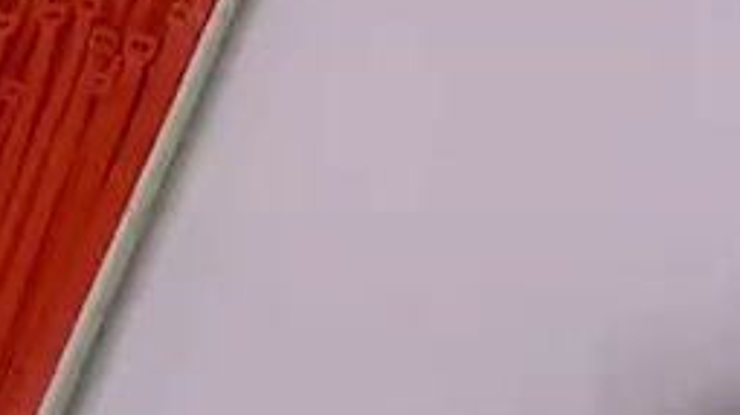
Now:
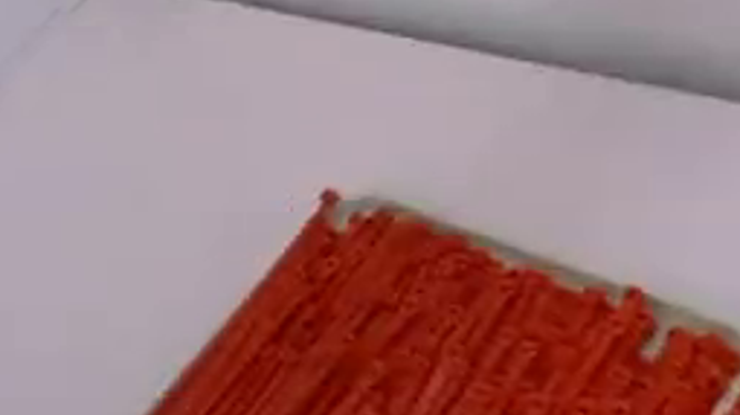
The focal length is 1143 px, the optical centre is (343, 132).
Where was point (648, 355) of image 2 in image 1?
out of view
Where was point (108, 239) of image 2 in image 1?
out of view
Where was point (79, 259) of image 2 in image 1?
out of view
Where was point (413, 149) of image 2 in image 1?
out of view
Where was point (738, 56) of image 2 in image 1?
out of view
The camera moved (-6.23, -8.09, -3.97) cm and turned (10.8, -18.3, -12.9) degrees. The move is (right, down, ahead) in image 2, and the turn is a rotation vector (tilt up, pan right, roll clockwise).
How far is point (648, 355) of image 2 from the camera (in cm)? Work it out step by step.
In image 1: out of view, so can't triangulate
Estimated depth: about 46.4 cm
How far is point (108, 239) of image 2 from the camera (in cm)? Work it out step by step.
In image 1: out of view, so can't triangulate
Estimated depth: about 69.5 cm
